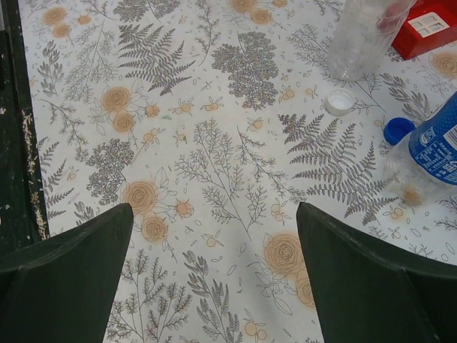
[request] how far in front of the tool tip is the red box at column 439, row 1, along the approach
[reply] Roughly 34.0 cm ahead of the tips.
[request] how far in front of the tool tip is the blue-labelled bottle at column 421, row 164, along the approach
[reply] Roughly 8.4 cm ahead of the tips.
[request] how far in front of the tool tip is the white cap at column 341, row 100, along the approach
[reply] Roughly 21.1 cm ahead of the tips.
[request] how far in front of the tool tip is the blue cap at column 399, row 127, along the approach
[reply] Roughly 16.8 cm ahead of the tips.
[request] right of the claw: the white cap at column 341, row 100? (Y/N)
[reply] Y
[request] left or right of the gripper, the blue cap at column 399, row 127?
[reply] I'm going with right.
